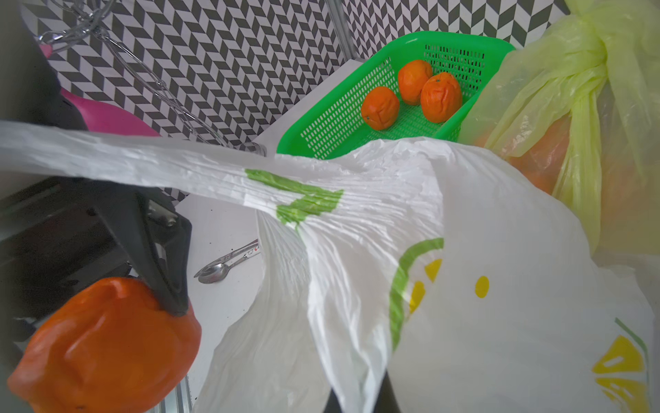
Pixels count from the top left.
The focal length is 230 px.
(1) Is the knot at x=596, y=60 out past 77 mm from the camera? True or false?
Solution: True
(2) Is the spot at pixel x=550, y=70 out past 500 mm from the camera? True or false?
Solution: False
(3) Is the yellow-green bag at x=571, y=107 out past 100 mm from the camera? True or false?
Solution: True
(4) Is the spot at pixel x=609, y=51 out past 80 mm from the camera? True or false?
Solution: True
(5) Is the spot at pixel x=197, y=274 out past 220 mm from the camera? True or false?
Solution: True
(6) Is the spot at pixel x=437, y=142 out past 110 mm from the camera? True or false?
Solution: True
